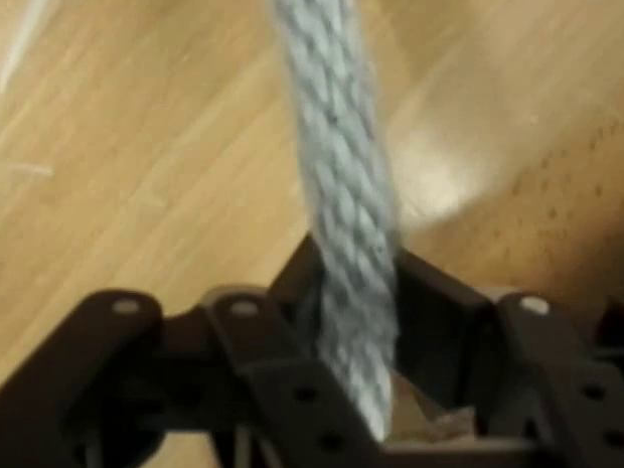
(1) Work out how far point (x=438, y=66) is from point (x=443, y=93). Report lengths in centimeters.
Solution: About 0.7 cm.
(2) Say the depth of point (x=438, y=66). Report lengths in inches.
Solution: About 7.8 in.
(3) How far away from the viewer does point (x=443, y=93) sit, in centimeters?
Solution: About 20.1 cm.
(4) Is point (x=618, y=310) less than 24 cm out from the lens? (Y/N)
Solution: Y.
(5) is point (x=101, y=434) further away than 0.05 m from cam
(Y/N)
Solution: Y.
